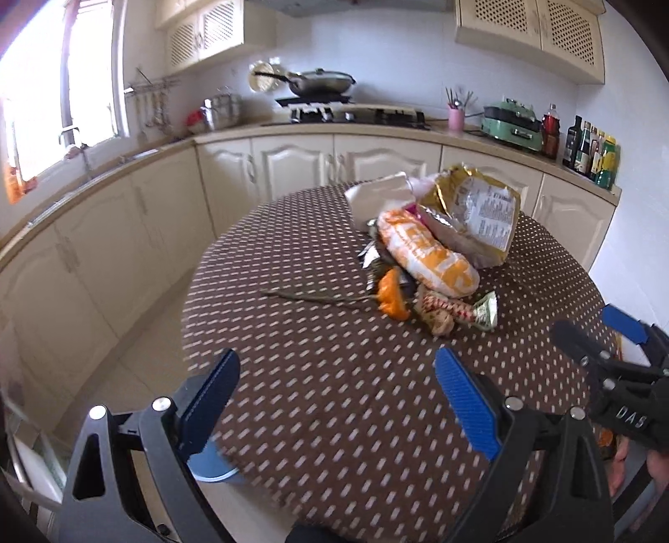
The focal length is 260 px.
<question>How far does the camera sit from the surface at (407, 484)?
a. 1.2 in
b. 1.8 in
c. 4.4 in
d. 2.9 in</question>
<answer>c</answer>
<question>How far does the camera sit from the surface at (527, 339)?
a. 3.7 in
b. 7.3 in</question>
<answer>b</answer>
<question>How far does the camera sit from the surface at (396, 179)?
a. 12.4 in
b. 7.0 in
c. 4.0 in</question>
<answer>a</answer>
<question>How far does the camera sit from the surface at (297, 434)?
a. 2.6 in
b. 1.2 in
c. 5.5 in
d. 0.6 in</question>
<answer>c</answer>
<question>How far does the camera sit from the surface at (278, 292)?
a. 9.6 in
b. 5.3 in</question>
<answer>a</answer>
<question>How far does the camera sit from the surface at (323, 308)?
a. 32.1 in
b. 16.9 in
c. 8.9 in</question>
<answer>c</answer>
